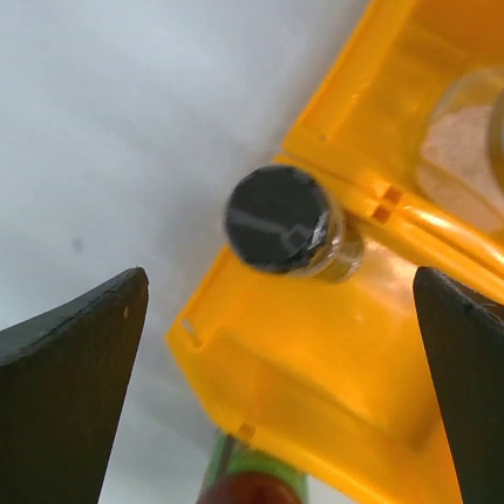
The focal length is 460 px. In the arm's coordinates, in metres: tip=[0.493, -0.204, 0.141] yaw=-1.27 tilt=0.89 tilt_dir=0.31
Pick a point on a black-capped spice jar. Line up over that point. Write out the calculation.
Black-capped spice jar: at (279, 218)
Where the gripper would land: (281, 275)
Error right in the picture: about -0.001 m
Error up in the picture: about 0.021 m
Picture right, in the arm's axes = (cos(yaw), sin(yaw)) = (cos(-1.27), sin(-1.27)) = (0.296, -0.955)
Picture up, in the arm's axes = (-sin(yaw), cos(yaw)) = (0.955, 0.296)
Move = error right * picture right + error up * picture up = -0.001 * (0.296, -0.955) + 0.021 * (0.955, 0.296) = (0.020, 0.007) m
Goal = tip + move = (0.493, -0.204) + (0.020, 0.007) = (0.513, -0.197) m
Distance to move = sqrt(0.020^2 + 0.007^2) = 0.021 m
Lined up before moving (within 0.02 m)? 0.021 >= 0.02, so no
